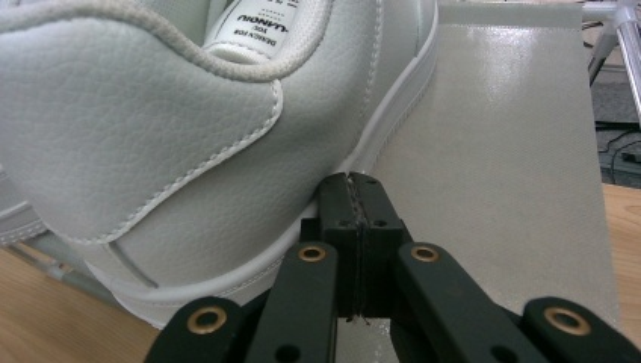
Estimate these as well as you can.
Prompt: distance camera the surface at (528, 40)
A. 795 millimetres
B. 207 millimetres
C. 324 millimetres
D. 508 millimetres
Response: B

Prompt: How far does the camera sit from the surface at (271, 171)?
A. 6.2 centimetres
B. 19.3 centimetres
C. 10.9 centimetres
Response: C

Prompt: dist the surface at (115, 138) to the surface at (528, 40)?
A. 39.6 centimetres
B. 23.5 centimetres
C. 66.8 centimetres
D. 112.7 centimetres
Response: B

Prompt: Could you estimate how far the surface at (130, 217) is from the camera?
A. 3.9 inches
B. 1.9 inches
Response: A

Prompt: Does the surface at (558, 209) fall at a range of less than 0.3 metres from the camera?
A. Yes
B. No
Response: A

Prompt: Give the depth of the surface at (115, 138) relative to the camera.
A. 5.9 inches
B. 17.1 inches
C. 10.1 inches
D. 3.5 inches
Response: D

